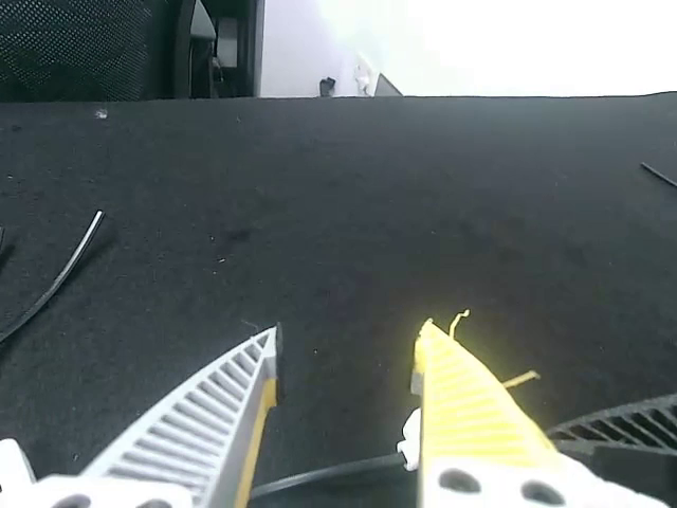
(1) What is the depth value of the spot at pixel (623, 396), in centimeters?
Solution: about 25.1 cm
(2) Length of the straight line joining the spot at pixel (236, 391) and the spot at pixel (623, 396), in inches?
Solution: about 9.2 in
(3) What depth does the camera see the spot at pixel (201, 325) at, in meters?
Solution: about 0.251 m
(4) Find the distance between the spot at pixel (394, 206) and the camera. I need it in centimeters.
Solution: about 35.0 cm
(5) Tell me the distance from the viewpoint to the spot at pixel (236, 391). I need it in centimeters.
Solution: about 10.0 cm
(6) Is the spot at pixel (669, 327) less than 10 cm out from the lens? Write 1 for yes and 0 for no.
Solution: 0
